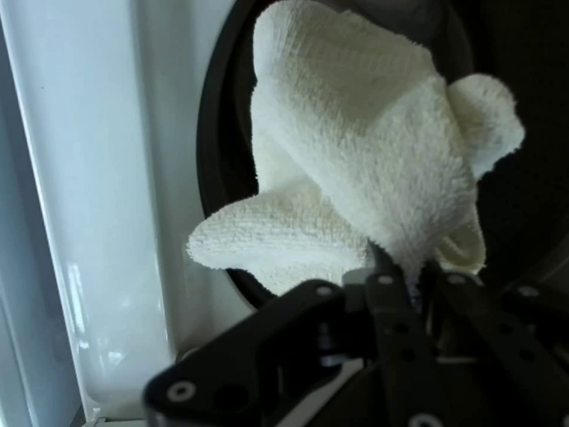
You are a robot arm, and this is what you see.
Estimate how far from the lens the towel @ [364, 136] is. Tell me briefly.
The towel @ [364, 136] appears at a camera distance of 14.5cm.
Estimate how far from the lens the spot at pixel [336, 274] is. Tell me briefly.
The spot at pixel [336, 274] appears at a camera distance of 16.5cm.
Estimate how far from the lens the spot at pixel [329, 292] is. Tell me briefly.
The spot at pixel [329, 292] appears at a camera distance of 11.8cm.
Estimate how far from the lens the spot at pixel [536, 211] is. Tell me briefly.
The spot at pixel [536, 211] appears at a camera distance of 57.0cm.
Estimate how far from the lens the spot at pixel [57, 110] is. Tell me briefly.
The spot at pixel [57, 110] appears at a camera distance of 30.6cm.
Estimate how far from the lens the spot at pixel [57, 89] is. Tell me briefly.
The spot at pixel [57, 89] appears at a camera distance of 30.1cm.
